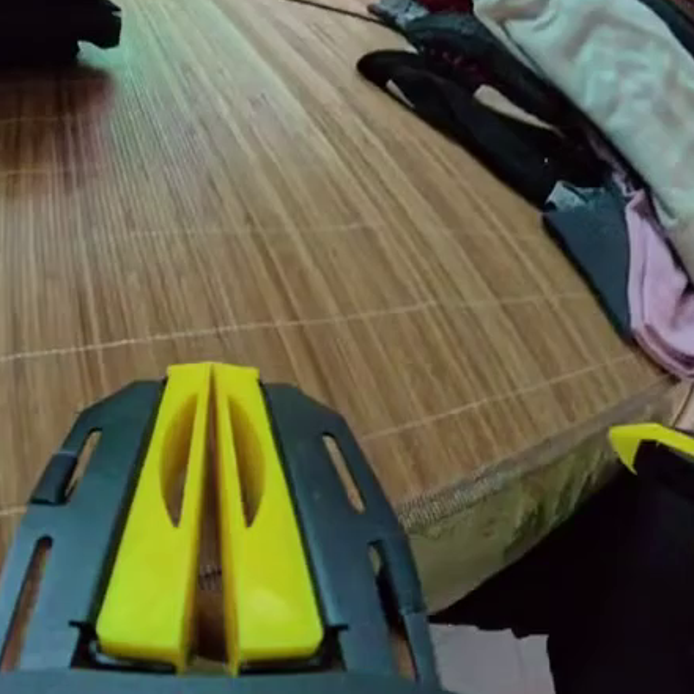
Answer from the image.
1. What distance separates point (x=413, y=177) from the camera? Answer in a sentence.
Seen from the camera, point (x=413, y=177) lies at a depth of 18.7 inches.
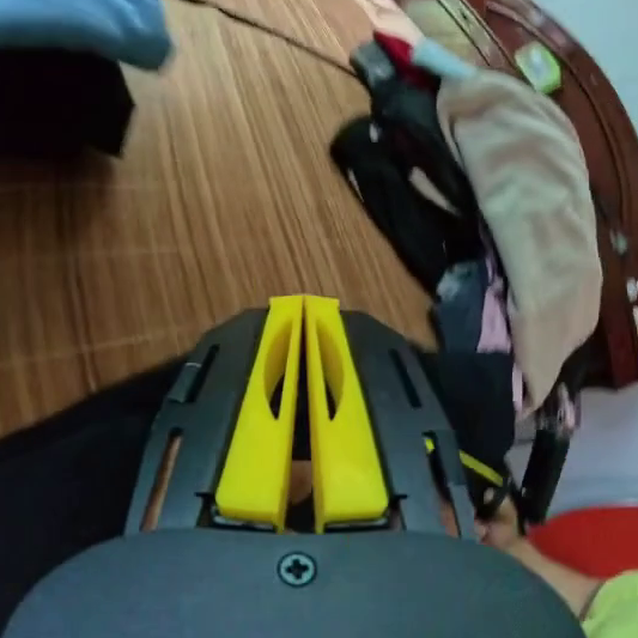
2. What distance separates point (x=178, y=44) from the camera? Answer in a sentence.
Seen from the camera, point (x=178, y=44) lies at a depth of 15.2 inches.
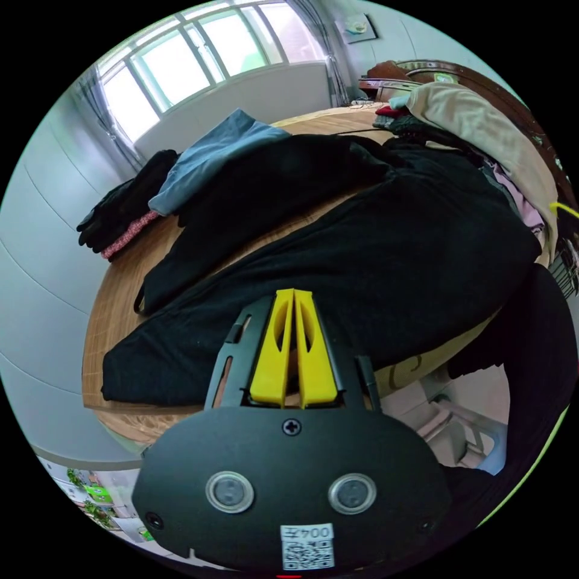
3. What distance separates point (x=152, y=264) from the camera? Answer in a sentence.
Seen from the camera, point (x=152, y=264) lies at a depth of 19.0 inches.
